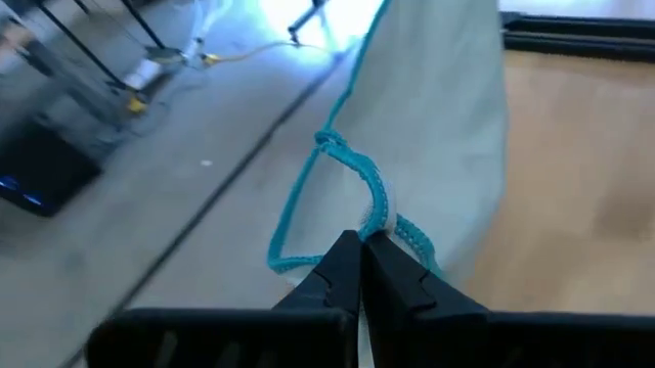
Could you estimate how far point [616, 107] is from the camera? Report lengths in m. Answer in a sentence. Point [616, 107] sits 0.451 meters from the camera.
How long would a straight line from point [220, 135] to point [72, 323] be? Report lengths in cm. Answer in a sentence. The distance separating point [220, 135] and point [72, 323] is roughly 129.7 centimeters.
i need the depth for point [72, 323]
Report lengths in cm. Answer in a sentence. From where the picture was taken, point [72, 323] is about 163.5 centimeters away.
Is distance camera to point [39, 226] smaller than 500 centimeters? yes
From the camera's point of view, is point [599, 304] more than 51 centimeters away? no
